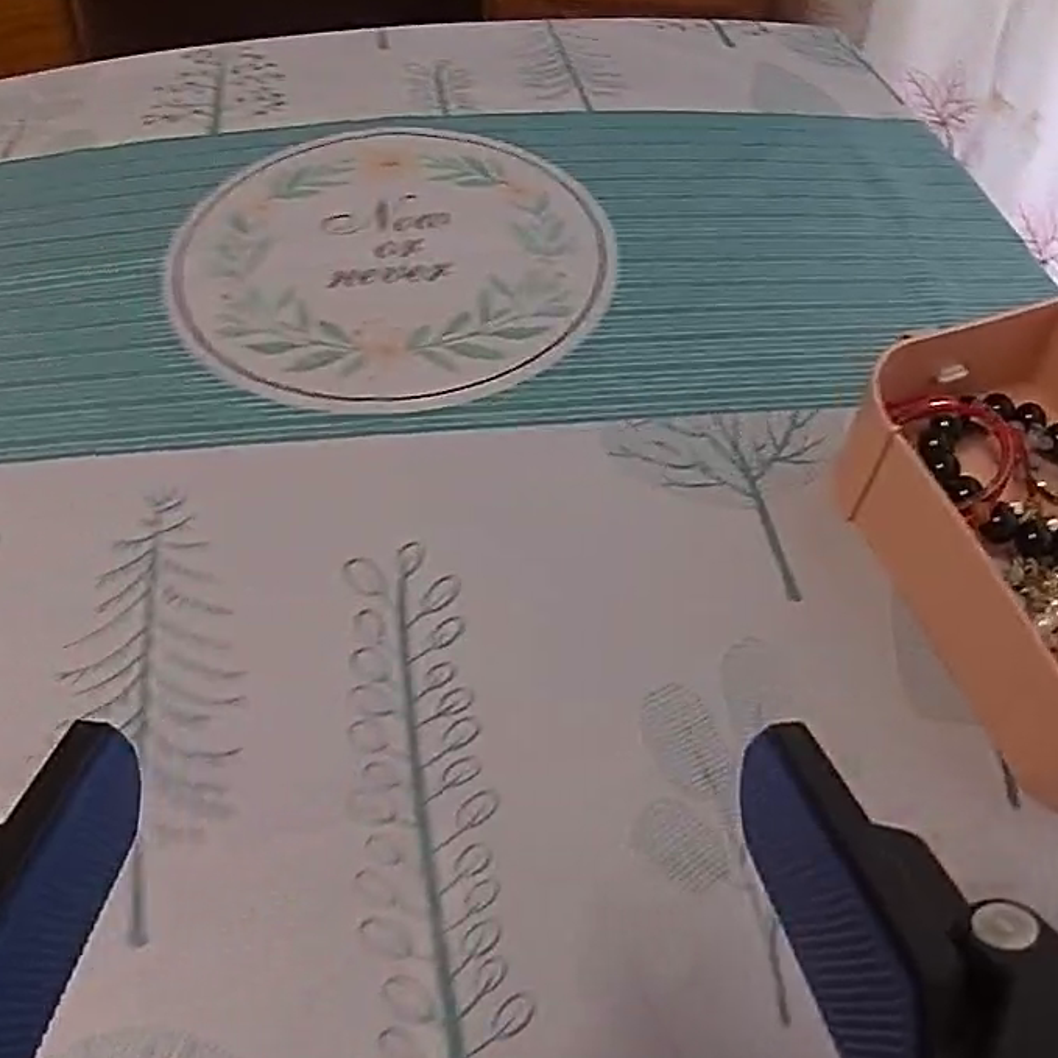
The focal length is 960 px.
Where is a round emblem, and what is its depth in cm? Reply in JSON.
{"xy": [391, 281], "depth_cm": 41.4}
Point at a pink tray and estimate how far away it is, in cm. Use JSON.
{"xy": [937, 561], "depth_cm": 28.3}
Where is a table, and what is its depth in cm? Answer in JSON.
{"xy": [313, 701], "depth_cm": 28.8}
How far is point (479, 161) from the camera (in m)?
0.47
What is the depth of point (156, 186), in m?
0.47
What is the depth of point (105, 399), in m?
0.37
